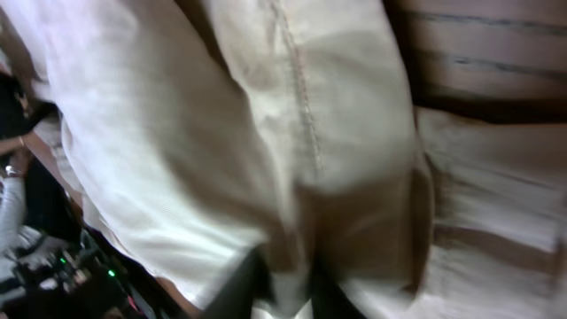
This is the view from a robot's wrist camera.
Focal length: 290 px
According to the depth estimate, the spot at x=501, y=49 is 3.0 inches from the camera.
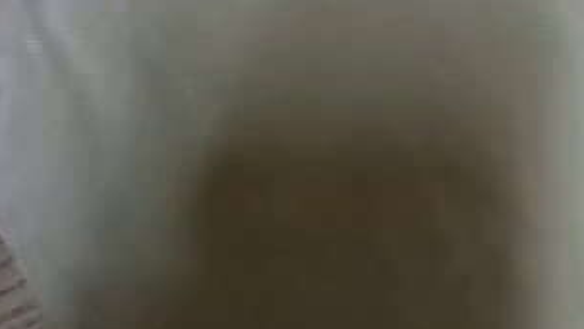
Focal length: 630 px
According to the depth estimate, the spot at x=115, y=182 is 4.9 inches from the camera.
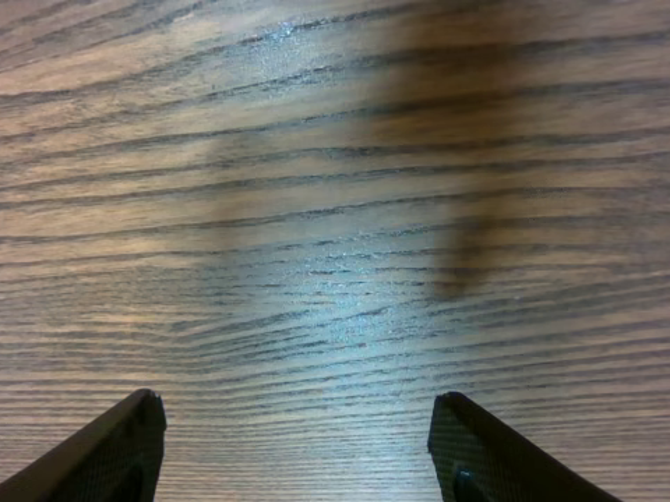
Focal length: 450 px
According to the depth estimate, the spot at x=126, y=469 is 2.9 inches from the camera.
